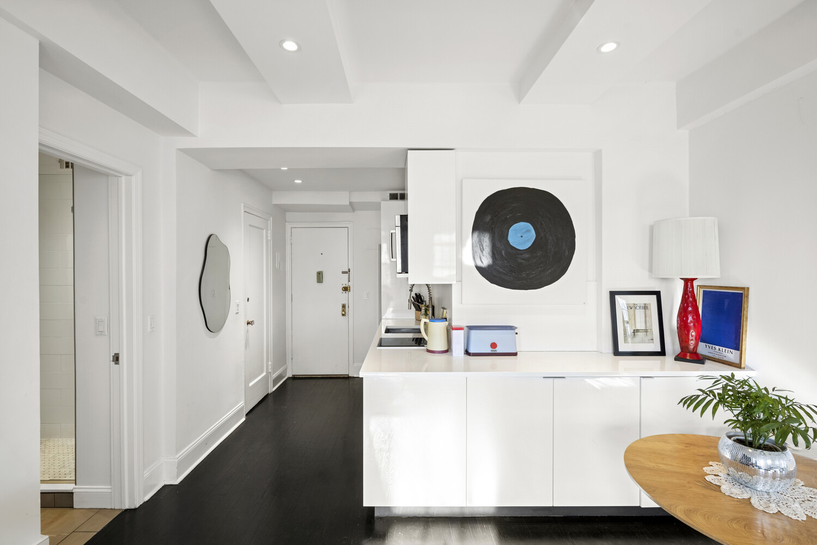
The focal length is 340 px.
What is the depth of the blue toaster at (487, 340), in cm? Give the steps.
Endpoints: (465, 340), (516, 340)
Physical size ≈ 35.8 cm
Size in pixels = 516 - 465 = 51 px
Depth = focal length · physical size / size in pixels = 340 · 35.8 / 51 = 238.7 cm
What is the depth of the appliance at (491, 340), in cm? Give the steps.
Endpoints: (465, 340), (515, 340)
Physical size ≈ 35.7 cm
Size in pixels = 515 - 465 = 50 px
Depth = focal length · physical size / size in pixels = 340 · 35.7 / 50 = 242.8 cm
